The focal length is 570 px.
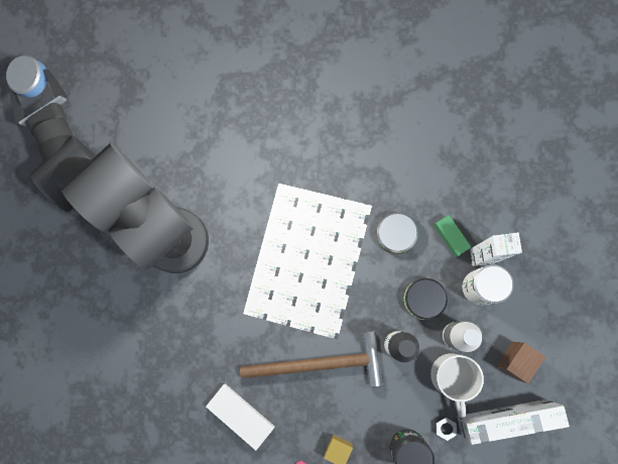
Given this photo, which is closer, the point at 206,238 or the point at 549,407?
the point at 549,407

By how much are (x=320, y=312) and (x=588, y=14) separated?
865mm

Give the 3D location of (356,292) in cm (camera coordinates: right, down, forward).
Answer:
(10.1, 12.9, 121.1)

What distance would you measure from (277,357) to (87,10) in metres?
0.94

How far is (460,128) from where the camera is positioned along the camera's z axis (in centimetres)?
125.5

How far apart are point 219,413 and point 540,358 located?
650 millimetres

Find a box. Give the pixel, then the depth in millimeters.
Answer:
(512,421), 1063 millimeters

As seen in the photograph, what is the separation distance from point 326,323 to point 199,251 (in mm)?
313

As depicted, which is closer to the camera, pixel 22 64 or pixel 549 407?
pixel 549 407

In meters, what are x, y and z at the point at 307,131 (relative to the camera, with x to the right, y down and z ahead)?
(-0.003, -0.223, 1.274)

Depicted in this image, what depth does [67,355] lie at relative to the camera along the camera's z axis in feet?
4.01

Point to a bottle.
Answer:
[462, 336]

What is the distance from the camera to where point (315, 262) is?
1225 millimetres

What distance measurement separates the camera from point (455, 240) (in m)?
1.19

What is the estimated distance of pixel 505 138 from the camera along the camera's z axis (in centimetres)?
124.6

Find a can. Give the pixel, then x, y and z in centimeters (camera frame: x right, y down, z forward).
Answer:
(26, 76), at (-60.9, -33.6, 120.9)

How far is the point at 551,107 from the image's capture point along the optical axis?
125.1 cm

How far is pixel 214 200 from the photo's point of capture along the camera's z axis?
1.26m

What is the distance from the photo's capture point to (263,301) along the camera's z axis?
1218 mm
